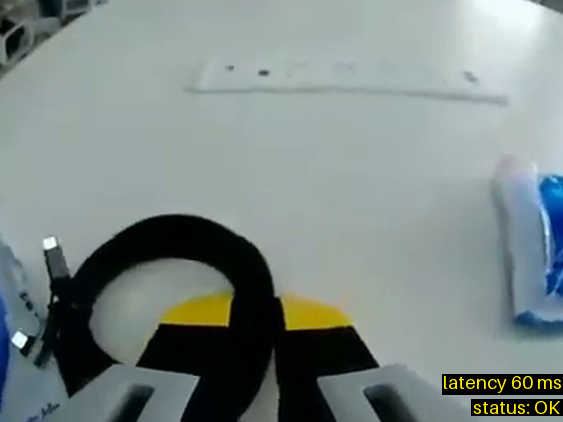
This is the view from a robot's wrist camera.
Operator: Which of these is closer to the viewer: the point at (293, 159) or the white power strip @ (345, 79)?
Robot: The point at (293, 159)
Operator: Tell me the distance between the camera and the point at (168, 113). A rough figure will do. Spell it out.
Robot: Twenty-two centimetres
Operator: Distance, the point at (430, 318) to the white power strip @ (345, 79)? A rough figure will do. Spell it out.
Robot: Nineteen centimetres
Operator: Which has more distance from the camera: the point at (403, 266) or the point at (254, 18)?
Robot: The point at (254, 18)
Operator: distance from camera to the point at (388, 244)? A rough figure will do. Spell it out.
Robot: Fourteen centimetres
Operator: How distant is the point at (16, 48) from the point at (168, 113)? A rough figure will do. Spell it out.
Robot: Two hundred forty-seven centimetres
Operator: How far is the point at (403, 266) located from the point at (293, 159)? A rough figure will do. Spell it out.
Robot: Nine centimetres
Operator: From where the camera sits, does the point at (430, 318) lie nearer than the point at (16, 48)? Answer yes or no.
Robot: Yes
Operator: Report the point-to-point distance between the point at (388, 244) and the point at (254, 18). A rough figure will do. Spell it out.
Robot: Thirty-four centimetres
